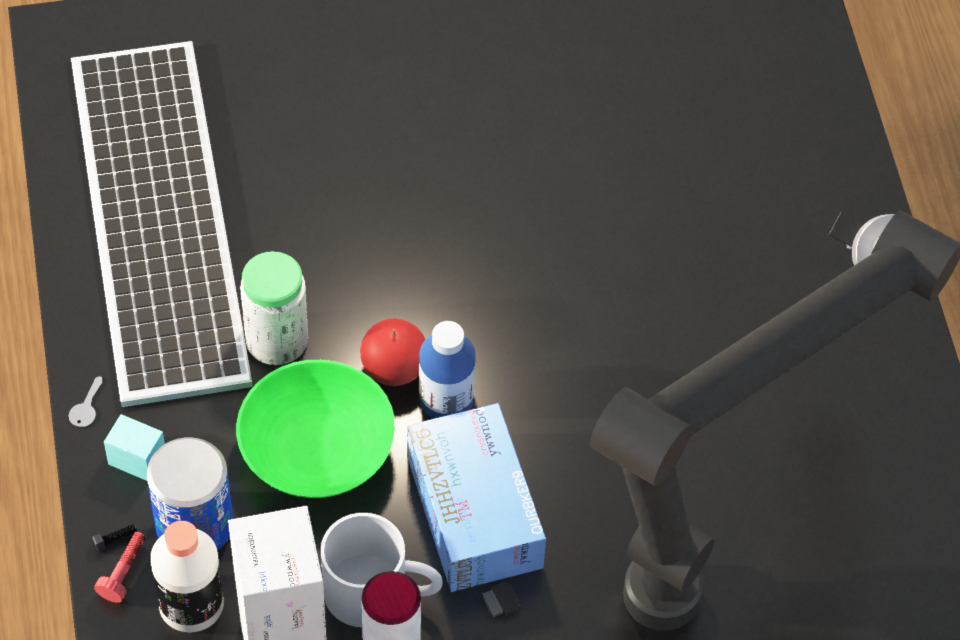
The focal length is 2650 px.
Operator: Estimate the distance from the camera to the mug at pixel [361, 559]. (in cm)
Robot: Around 253 centimetres.
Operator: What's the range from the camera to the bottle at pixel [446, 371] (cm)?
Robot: Around 254 centimetres.
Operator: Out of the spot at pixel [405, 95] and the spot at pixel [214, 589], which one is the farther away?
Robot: The spot at pixel [405, 95].
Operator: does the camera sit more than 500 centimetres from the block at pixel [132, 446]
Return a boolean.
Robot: False
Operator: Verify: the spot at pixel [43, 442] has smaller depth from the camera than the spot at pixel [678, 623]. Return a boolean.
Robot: False
